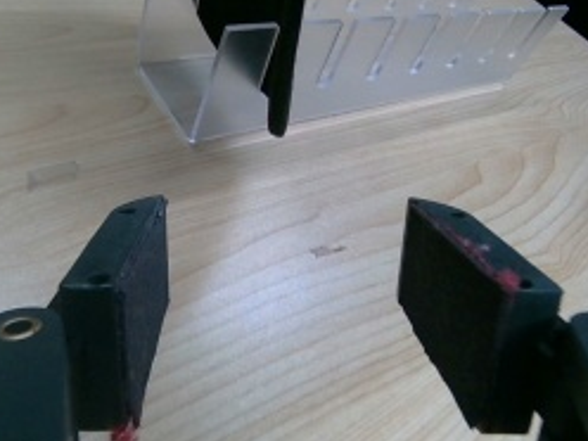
nearer the camera, the point at (65, 266) or the point at (430, 96) - The point at (65, 266)
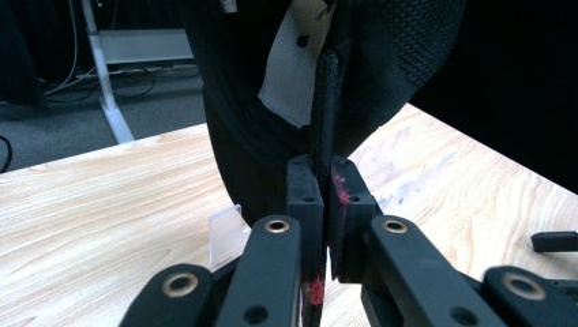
nearer the camera, the white label at pixel (293, 75) or the point at (455, 19) - The point at (455, 19)
